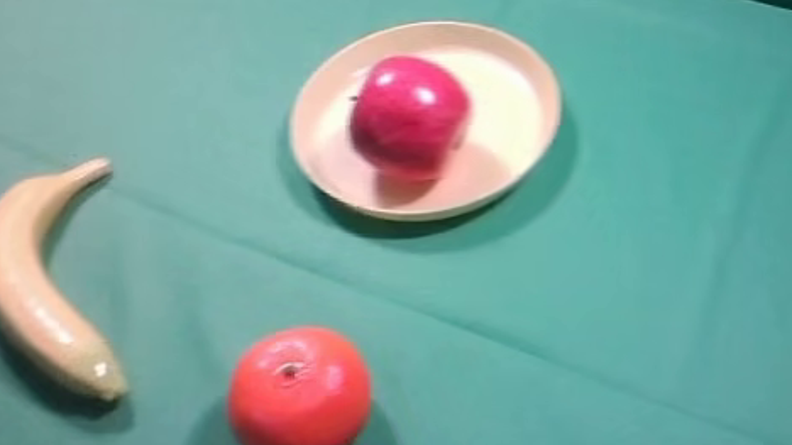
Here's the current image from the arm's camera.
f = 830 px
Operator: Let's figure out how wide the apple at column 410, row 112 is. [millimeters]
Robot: Approximately 69 millimeters
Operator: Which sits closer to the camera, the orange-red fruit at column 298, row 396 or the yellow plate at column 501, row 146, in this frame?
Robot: The orange-red fruit
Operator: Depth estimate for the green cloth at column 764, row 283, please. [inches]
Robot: Approximately 20.0 inches
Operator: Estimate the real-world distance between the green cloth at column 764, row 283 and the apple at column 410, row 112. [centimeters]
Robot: Approximately 23.7 centimeters
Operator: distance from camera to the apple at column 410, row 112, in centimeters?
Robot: Approximately 50.3 centimeters
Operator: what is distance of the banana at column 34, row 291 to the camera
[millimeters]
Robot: Approximately 498 millimeters
